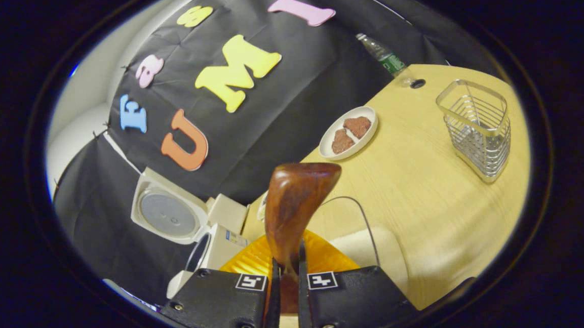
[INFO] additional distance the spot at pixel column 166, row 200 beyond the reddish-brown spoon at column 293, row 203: 23.4 cm
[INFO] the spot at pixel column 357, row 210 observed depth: 27.0 cm
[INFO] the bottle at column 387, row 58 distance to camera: 29.4 cm
